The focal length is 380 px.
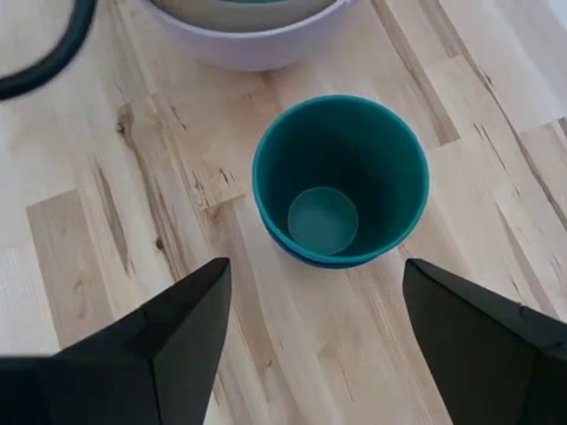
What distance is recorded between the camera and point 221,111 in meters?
0.323

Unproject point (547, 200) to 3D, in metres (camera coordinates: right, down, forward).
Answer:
(0.208, -0.010, 0.300)

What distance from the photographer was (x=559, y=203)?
11.78 inches

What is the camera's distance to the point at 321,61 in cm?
33.2

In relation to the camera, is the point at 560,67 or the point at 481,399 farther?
the point at 560,67

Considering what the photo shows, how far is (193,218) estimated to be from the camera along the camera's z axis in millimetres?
303

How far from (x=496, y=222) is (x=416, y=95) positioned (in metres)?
0.122

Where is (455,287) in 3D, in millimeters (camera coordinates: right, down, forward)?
(38, 16, 84)

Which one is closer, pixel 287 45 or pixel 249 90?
pixel 287 45

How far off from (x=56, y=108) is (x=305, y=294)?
262mm

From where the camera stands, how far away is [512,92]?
0.322 m

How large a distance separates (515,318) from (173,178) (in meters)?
0.278

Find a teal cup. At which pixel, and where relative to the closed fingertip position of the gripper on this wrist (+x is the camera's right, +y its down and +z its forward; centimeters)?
(340, 177), offset (2.9, -4.3, 16.3)

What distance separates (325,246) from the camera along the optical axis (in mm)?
288

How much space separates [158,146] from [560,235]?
32.4 cm

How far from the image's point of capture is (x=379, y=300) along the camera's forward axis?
28.6 centimetres

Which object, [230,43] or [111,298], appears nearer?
[230,43]

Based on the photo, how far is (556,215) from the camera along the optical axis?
0.297 metres
